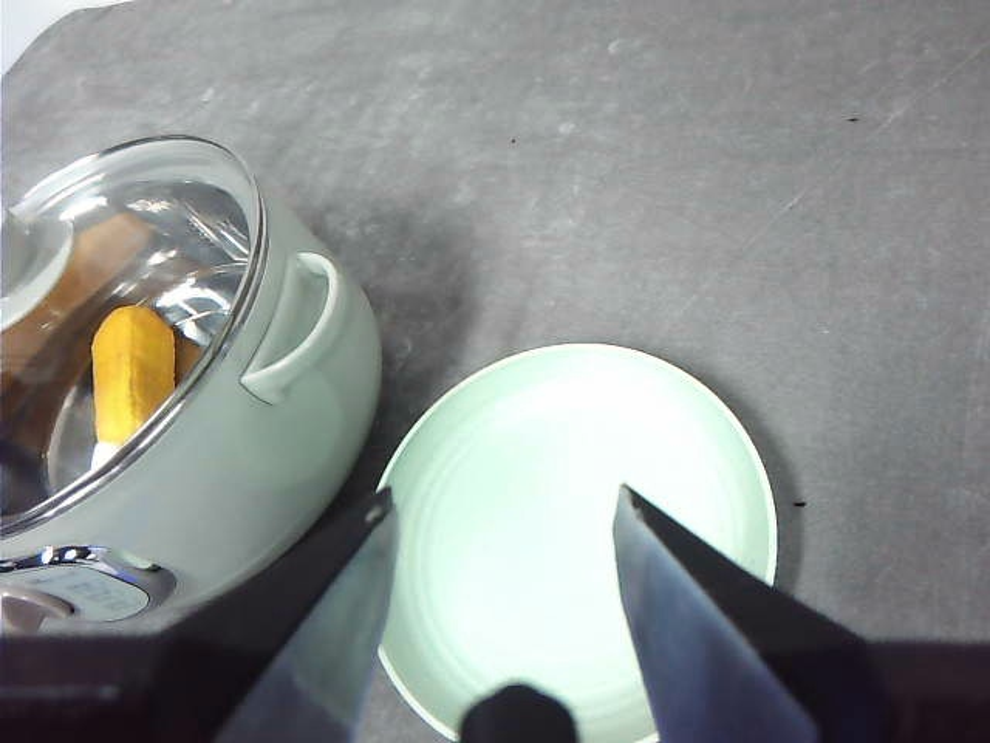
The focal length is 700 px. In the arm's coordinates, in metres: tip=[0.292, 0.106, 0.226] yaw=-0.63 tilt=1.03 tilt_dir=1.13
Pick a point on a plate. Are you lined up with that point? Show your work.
Plate: pixel (573, 513)
Where the gripper would land if lowered vertically: (647, 714)
Gap right in the picture ≈ -0.026 m
Gap up in the picture ≈ 0.091 m
Picture right, in the arm's axes = (cos(yaw), sin(yaw)) = (cos(-0.63), sin(-0.63)) = (0.808, -0.589)
Picture up, in the arm's axes = (-sin(yaw), cos(yaw)) = (0.589, 0.808)
Move = gap right · picture right + gap up · picture up = -0.026 · (0.808, -0.589) + 0.091 · (0.589, 0.808) = (0.033, 0.089) m
New position = tip + move = (0.292, 0.106) + (0.033, 0.089) = (0.325, 0.195) m
Distance to move = √(0.033² + 0.089²) = 0.095 m
Lined up (within 0.02 m)? 0.095 ≥ 0.02, so no
